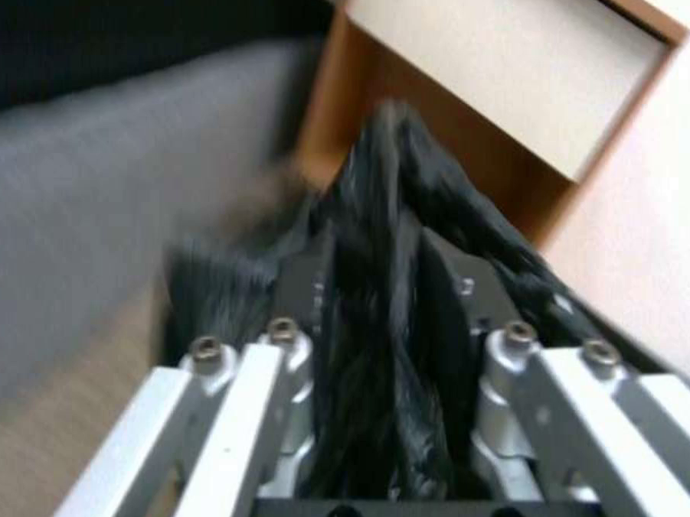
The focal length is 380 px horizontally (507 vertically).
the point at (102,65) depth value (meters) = 0.302
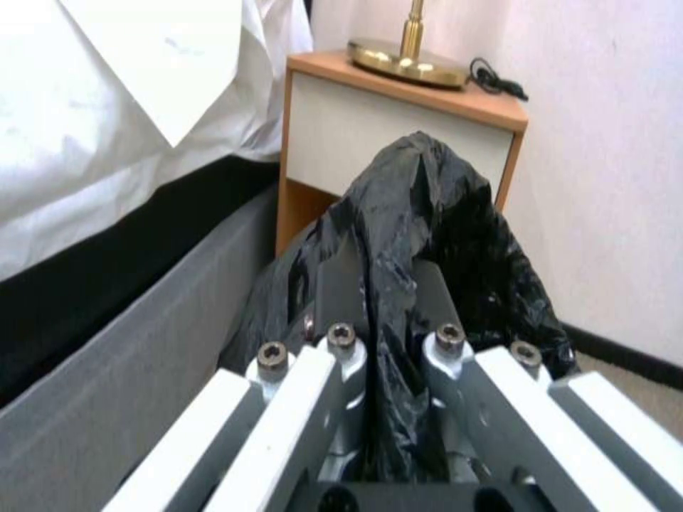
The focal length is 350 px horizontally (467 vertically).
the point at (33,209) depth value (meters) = 0.289
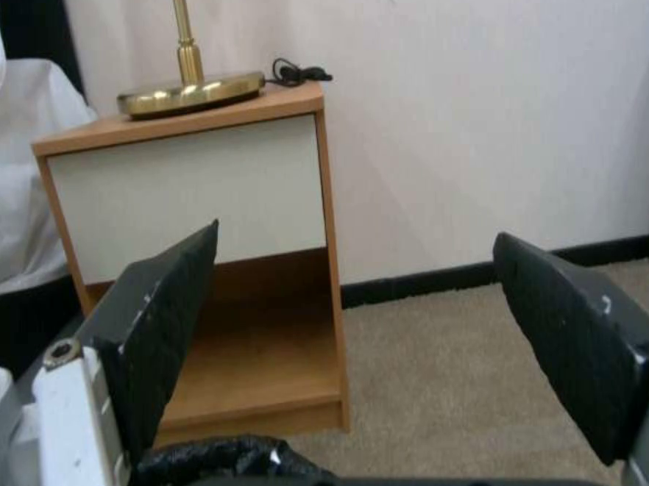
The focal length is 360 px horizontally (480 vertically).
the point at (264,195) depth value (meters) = 0.511
